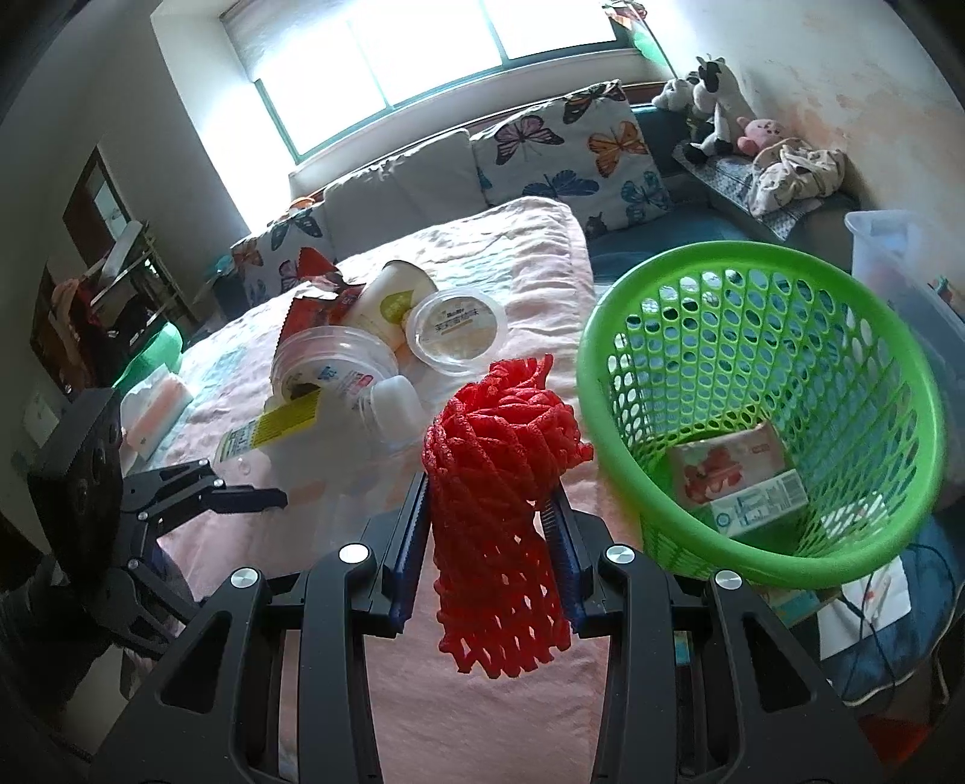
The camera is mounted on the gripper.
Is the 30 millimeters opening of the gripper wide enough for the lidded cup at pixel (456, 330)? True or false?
false
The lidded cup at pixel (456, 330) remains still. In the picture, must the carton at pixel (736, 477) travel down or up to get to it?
up
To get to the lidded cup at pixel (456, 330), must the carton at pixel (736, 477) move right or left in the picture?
left
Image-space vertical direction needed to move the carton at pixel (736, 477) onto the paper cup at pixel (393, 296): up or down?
up
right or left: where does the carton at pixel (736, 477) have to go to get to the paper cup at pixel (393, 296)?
left
